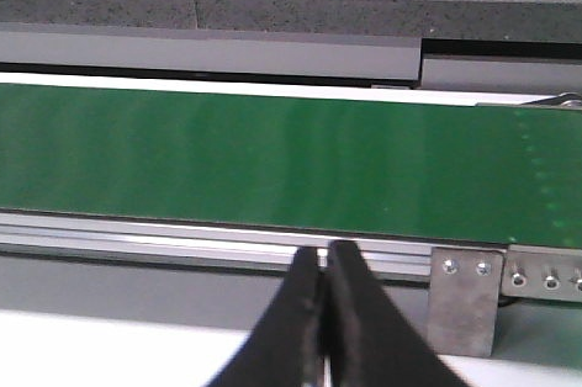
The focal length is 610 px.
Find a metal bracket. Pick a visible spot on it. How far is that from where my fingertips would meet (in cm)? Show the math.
Where the fingertips would meet: pixel (336, 290), depth ≈ 11.7 cm
Metal bracket: pixel (465, 274), depth ≈ 29.7 cm
Ahead = object depth - fingertip depth = 29.7 - 11.7 = 18.0 cm
Right of the fingertips ≈ 6.8 cm
Down from the fingertips ≈ 4.1 cm
Straight-line distance = sqrt(ahead^2 + right^2 + down^2) = sqrt(18.0^2 + 6.8^2 + 4.1^2) = 19.7 cm
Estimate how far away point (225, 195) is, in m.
0.33
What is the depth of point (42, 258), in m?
0.39
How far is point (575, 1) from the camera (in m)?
0.55
